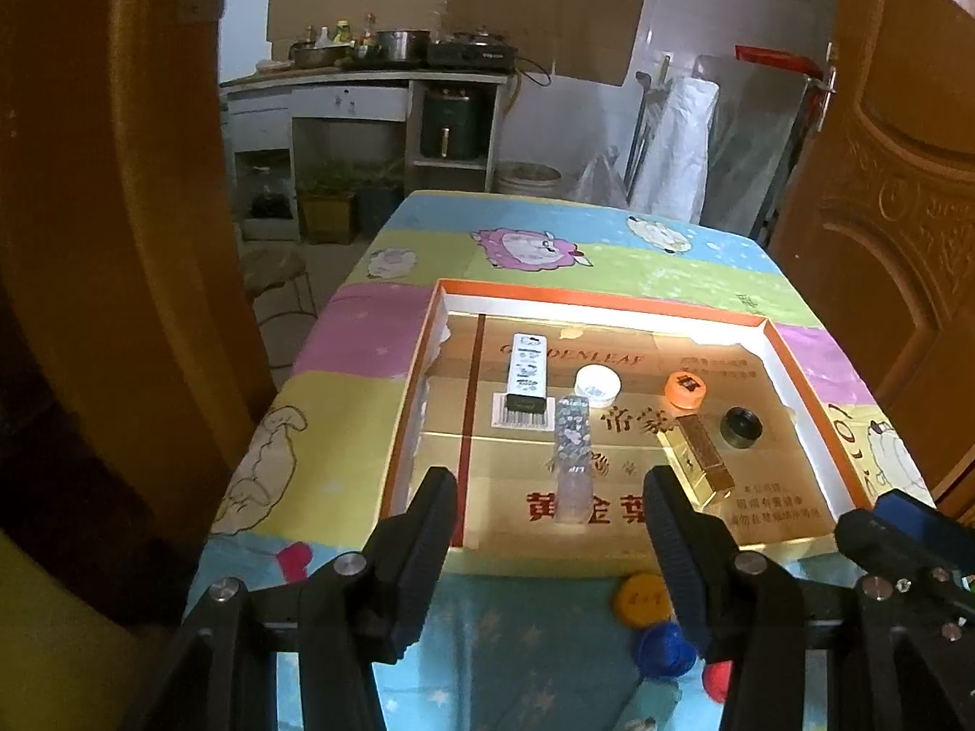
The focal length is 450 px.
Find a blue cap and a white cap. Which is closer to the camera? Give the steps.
Blue cap: at (661, 652), depth ≈ 17.4 cm
White cap: at (596, 381), depth ≈ 30.2 cm
Compare the depths: 17.4 < 30.2
Answer: blue cap
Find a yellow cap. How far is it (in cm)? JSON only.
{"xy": [641, 602], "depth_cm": 19.4}
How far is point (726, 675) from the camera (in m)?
0.17
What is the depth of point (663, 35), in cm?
161.3
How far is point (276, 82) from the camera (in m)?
1.20
